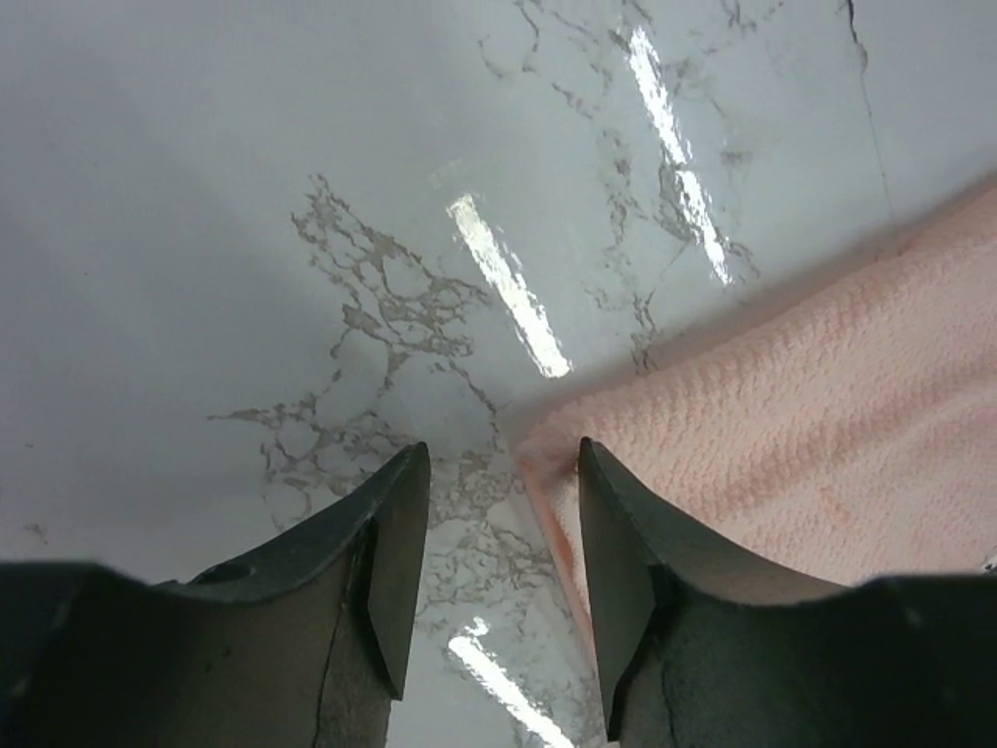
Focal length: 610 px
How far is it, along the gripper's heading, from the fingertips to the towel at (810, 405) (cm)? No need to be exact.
Close to 3 centimetres.

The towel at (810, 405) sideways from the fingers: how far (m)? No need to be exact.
0.10 metres to the right to line up with the towel at (810, 405).

